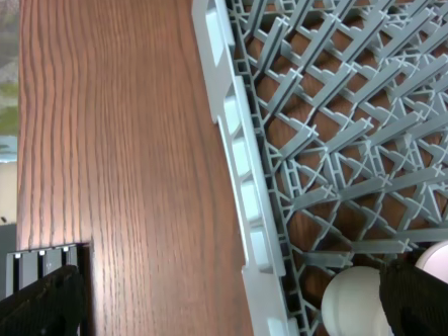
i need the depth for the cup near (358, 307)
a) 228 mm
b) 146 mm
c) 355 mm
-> a
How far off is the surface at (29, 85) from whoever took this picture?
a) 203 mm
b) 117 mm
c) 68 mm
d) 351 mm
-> d
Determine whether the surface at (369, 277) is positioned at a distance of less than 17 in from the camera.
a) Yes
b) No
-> a
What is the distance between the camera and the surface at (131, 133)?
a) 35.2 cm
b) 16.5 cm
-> a
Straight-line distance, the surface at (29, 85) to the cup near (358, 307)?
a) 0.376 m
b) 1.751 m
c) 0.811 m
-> a
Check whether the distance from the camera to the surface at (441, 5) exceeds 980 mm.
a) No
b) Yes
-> a
